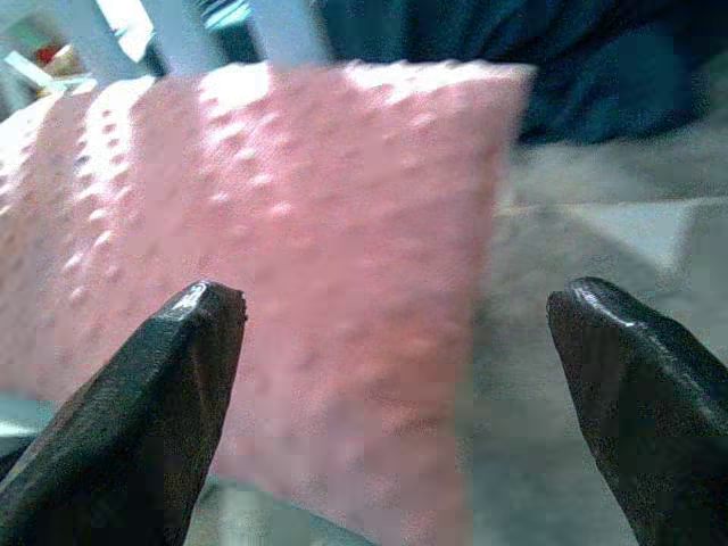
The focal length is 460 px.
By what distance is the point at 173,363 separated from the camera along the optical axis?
67mm

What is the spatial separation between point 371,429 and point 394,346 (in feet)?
0.08

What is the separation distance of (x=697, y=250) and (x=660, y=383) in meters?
0.52

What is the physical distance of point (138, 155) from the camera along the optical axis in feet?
0.68

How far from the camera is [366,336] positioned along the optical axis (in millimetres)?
140

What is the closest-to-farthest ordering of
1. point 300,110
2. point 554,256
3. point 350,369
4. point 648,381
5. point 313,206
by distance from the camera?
point 648,381
point 350,369
point 313,206
point 300,110
point 554,256

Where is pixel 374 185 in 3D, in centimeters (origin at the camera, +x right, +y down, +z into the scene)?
(0.3, -3.1, 16.8)

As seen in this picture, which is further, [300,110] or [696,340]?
[300,110]

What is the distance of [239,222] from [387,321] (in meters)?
0.06

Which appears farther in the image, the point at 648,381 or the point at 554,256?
the point at 554,256

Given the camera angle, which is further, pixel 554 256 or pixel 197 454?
pixel 554 256

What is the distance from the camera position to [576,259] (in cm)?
52.5

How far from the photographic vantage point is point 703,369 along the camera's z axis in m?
0.06

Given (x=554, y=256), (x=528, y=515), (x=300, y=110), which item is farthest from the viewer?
(x=554, y=256)

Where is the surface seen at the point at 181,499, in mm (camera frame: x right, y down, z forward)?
(-28, 35, 71)

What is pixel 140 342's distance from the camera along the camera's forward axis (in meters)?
0.07

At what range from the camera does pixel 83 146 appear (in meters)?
0.23

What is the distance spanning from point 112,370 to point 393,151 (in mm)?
135

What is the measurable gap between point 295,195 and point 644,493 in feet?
0.43

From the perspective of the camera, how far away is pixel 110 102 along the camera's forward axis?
0.797 ft

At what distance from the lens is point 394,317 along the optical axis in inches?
5.68

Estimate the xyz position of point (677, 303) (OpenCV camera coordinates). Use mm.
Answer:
(308, 31, 461)

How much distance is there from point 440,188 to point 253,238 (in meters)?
0.07
